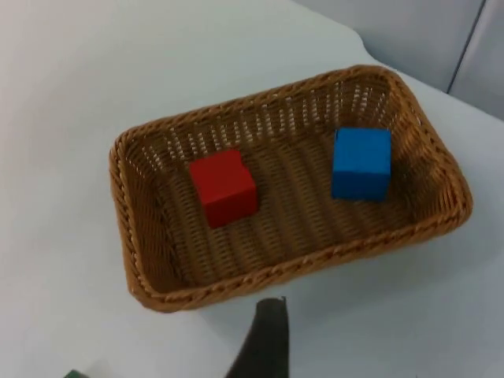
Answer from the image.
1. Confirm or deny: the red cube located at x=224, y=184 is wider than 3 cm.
Yes
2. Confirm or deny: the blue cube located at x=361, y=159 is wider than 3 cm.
Yes
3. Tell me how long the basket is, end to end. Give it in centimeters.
29.1
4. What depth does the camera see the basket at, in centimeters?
44.6
